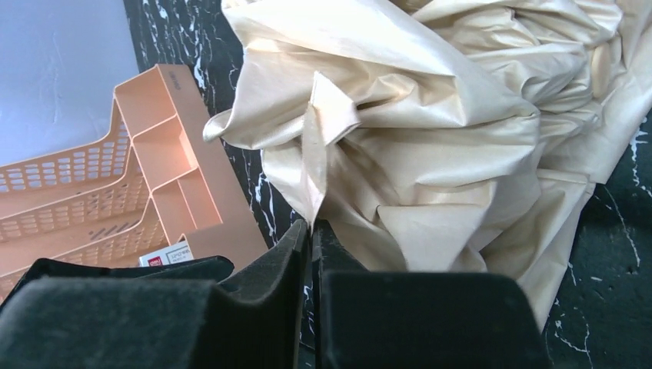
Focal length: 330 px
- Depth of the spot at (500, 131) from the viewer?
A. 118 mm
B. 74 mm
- A.
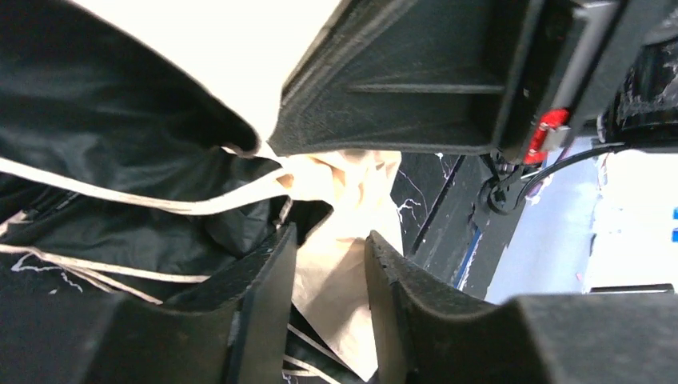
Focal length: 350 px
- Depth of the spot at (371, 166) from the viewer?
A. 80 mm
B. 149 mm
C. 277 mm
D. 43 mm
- B.
